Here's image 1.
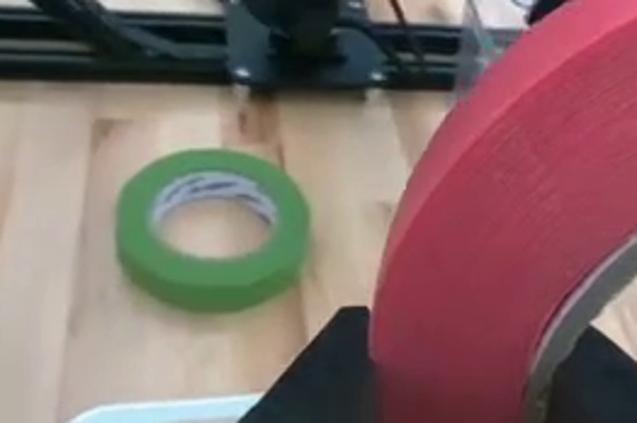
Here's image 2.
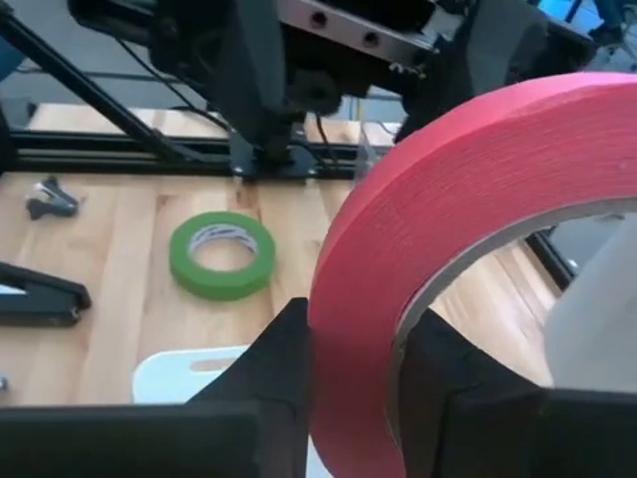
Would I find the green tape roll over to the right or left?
left
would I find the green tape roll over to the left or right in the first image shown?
left
